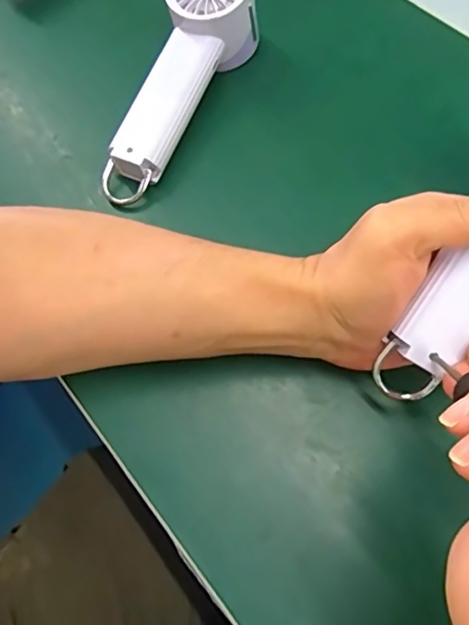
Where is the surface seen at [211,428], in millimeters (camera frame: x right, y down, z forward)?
(-13, 65, 321)

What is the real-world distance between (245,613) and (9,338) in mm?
184

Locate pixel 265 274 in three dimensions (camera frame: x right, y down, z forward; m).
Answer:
(0.016, -0.020, 0.281)

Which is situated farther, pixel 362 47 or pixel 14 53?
pixel 14 53

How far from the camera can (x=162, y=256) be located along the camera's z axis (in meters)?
0.29

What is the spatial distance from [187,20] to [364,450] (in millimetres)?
315

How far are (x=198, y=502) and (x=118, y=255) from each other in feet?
0.46

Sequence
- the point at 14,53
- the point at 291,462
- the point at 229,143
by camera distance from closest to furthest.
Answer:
the point at 291,462 → the point at 229,143 → the point at 14,53

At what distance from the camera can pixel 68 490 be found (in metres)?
0.49

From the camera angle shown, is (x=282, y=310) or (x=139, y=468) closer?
(x=282, y=310)

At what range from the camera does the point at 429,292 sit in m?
0.26

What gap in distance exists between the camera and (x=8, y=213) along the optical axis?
303 millimetres

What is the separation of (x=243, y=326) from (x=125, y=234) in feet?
0.28

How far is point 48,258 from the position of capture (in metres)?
0.28

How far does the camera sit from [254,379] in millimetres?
329

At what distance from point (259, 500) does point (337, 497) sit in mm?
42

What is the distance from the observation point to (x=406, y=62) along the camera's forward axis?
1.302 ft

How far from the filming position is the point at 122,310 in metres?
0.28

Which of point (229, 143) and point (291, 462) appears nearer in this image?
point (291, 462)

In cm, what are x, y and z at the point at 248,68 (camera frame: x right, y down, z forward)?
(1.2, -19.6, 41.9)

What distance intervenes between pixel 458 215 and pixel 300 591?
201 mm

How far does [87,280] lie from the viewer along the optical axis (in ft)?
0.92

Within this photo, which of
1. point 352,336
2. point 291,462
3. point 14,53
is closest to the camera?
point 352,336
